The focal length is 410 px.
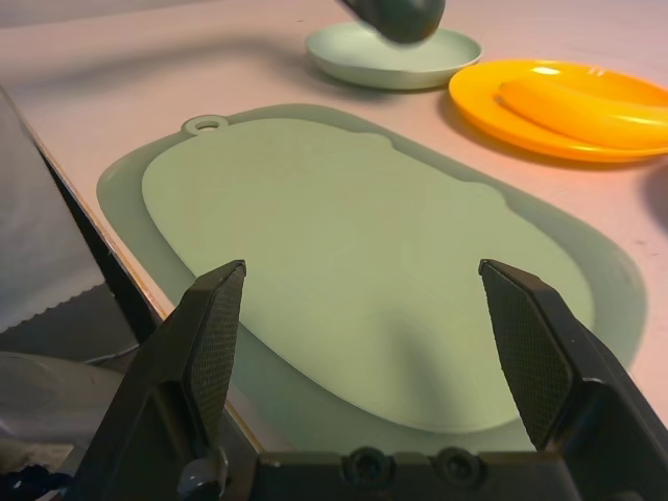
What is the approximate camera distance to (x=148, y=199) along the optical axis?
0.275 m

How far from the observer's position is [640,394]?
0.074 meters

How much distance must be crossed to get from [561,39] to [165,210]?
0.572 metres

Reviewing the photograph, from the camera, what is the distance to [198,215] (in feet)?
0.865

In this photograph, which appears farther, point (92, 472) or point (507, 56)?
point (507, 56)

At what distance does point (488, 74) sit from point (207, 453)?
0.439 m

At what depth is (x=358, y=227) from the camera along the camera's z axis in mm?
255

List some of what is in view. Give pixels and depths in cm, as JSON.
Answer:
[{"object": "mat", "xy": [365, 262], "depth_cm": 23.2}]

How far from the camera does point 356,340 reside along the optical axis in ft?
0.634

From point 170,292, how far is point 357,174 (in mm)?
154

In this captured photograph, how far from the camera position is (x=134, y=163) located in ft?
1.022

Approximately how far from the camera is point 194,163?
30.8 cm

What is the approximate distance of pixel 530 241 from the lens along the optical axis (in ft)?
0.805

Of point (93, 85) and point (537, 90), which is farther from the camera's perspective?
point (93, 85)

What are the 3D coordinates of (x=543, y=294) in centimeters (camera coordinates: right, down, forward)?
(5.3, 1.1, 10.0)

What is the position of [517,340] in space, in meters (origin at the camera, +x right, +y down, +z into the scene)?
(0.048, 0.024, 0.104)

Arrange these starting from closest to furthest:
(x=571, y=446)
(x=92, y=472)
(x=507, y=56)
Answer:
(x=92, y=472) → (x=571, y=446) → (x=507, y=56)

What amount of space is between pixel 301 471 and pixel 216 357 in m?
0.045
